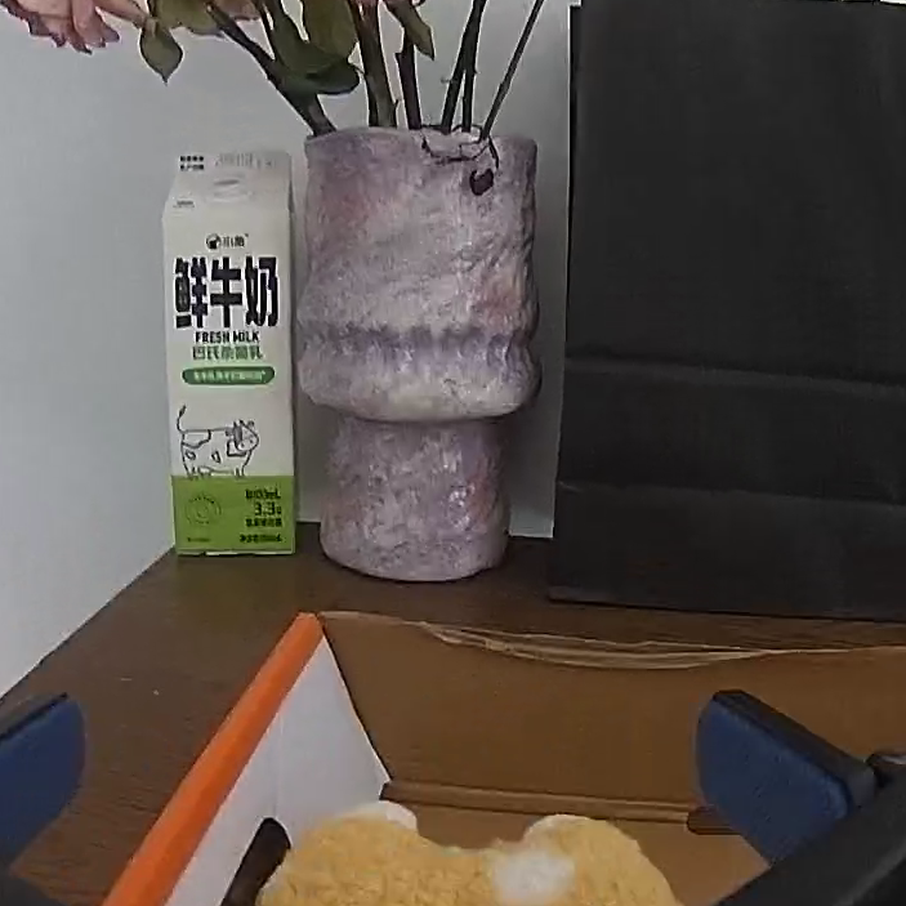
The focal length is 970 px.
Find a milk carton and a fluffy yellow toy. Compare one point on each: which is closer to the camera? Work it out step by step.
Milk carton: pixel (228, 361), depth ≈ 53.9 cm
Fluffy yellow toy: pixel (465, 896), depth ≈ 20.1 cm
Compare the depths: 20.1 < 53.9
Answer: fluffy yellow toy
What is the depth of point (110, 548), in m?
0.699
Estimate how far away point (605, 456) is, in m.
0.489
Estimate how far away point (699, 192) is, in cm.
45.5
